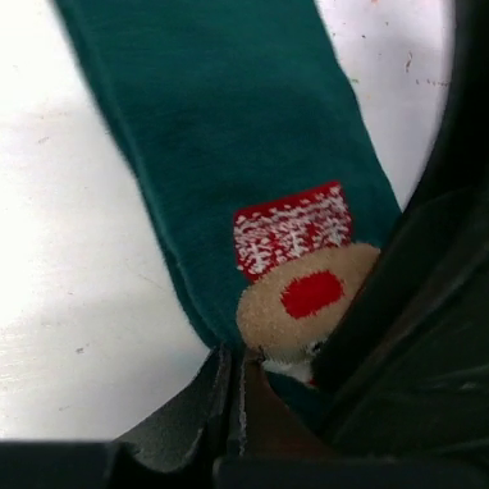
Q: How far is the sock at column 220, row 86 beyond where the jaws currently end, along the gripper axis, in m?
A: The forward offset of the sock at column 220, row 86 from the gripper's fingertips along the tool axis is 0.064 m.
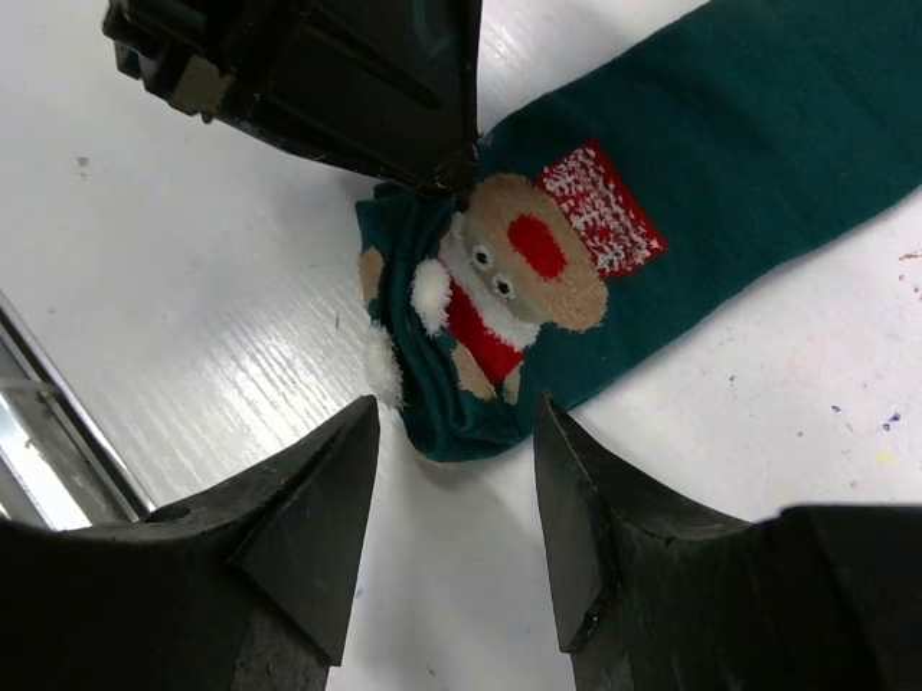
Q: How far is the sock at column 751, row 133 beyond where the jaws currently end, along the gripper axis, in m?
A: The forward offset of the sock at column 751, row 133 from the gripper's fingertips along the tool axis is 0.074 m.
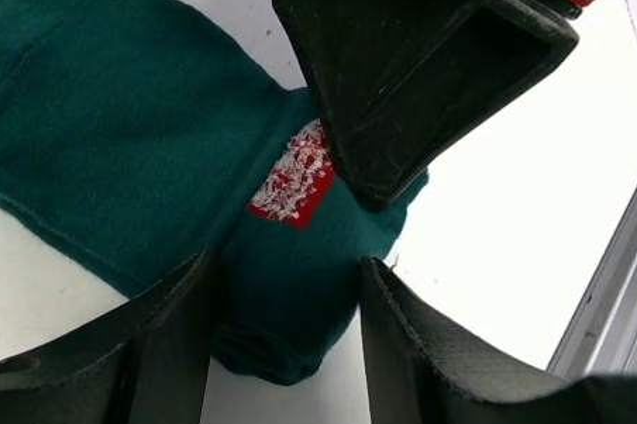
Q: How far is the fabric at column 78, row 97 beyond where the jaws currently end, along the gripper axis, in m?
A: The forward offset of the fabric at column 78, row 97 from the gripper's fingertips along the tool axis is 0.039 m.
